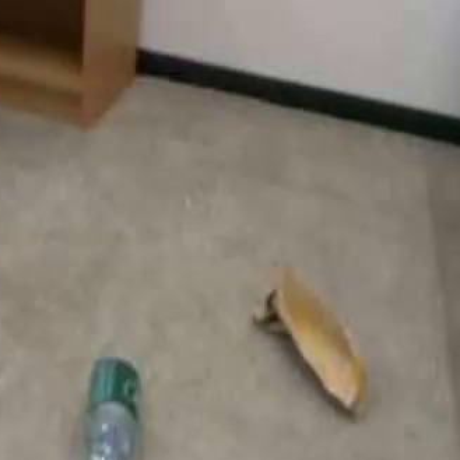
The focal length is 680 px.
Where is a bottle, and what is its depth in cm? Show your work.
Position in the image: (106, 446)
Edge pixels: (84, 448), (137, 451)
Apparent size = √((137 − 84)² + (451 − 448)²) = 53 px
Physical size ≈ 5.3 cm
Depth = focal length × physical size / apparent size = 680 × 5.3 / 53 = 68.0 cm
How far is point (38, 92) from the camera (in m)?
1.382
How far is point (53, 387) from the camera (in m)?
0.791
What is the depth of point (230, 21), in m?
1.581
